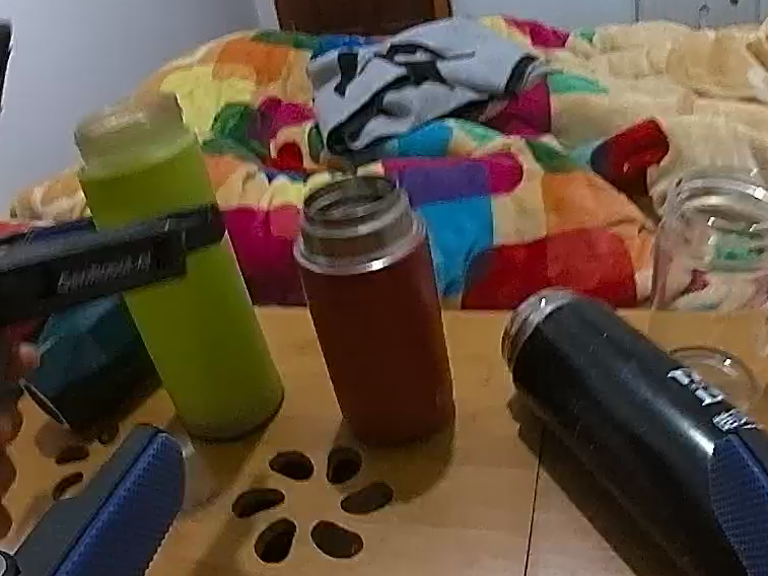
Taking the red-brown flask located at <378, 329> as reference, the black flask located at <659, 458> appears on the right side in the photo.
Vertical direction in the photo, the red-brown flask located at <378, 329> to the black flask located at <659, 458>: down.
